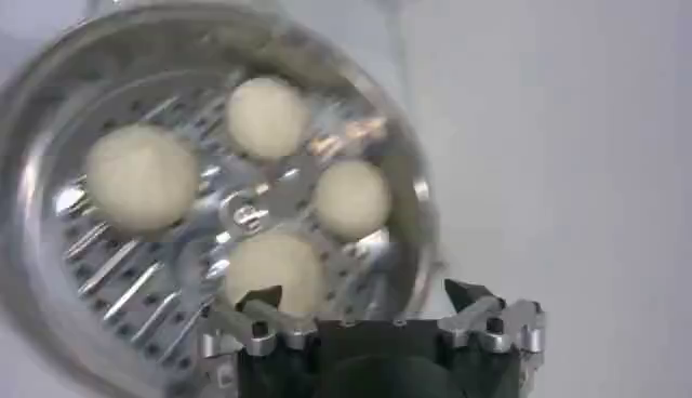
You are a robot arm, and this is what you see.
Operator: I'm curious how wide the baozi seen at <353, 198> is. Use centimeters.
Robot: 7.2
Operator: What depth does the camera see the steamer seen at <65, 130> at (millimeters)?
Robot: 255
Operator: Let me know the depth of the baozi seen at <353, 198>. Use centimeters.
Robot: 32.7
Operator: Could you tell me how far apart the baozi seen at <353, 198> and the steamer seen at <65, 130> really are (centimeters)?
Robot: 22.5
